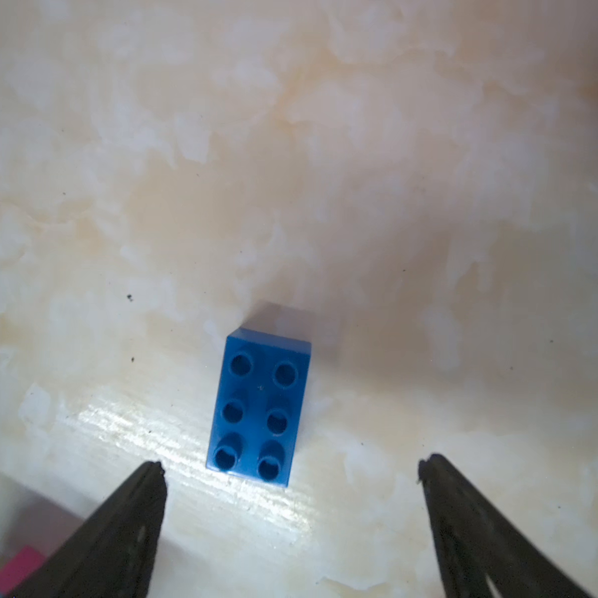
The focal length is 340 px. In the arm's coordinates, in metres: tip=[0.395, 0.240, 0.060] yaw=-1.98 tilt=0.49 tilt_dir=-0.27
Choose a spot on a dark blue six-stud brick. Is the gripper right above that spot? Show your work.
Dark blue six-stud brick: at (256, 418)
Going straight down, the gripper lands at: (302, 435)
Offset right in the picture ≈ -0.018 m
Offset up in the picture ≈ 0.005 m
Picture right, in the arm's axes = (cos(yaw), sin(yaw)) = (cos(-1.98), sin(-1.98)) = (-0.398, -0.917)
Picture up, in the arm's axes = (-sin(yaw), cos(yaw)) = (0.917, -0.398)
Move = offset right * picture right + offset up * picture up = -0.018 * (-0.398, -0.917) + 0.005 * (0.917, -0.398) = (0.012, 0.015) m
New position = tip + move = (0.395, 0.240) + (0.012, 0.015) = (0.407, 0.255) m
Length of the move = sqrt(0.012^2 + 0.015^2) = 0.019 m
Lined up (within 0.02 m)? 0.019 < 0.02, so yes
